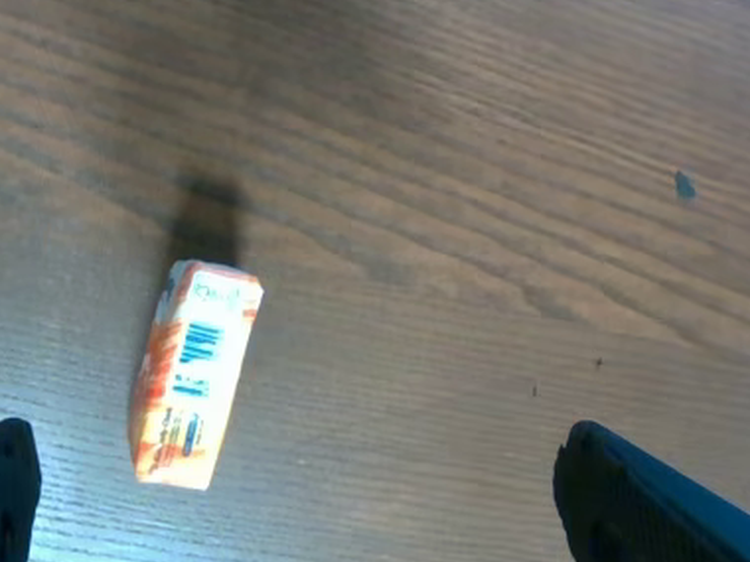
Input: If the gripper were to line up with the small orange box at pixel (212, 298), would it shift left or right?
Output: left
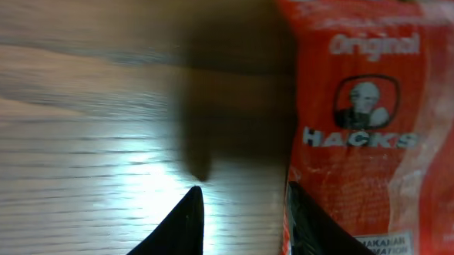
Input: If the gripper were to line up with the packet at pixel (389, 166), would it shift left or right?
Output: right
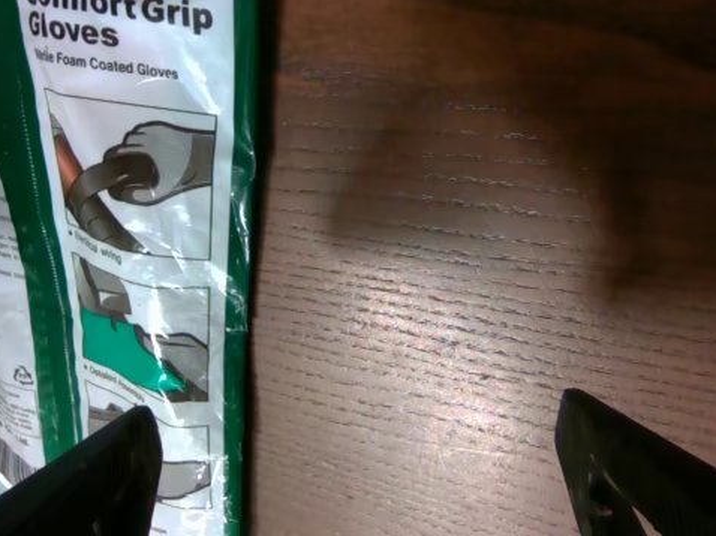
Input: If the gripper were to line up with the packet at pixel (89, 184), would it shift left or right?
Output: left
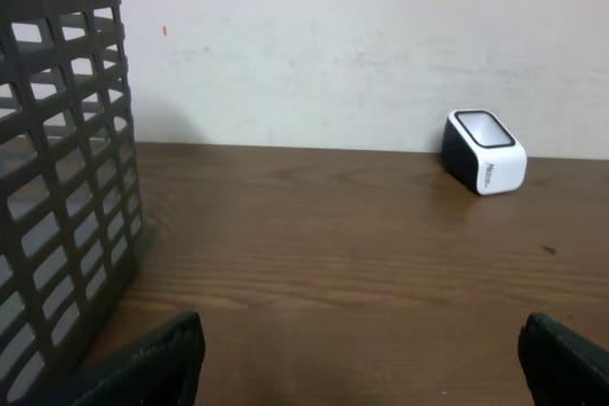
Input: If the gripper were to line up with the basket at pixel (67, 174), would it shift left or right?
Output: left
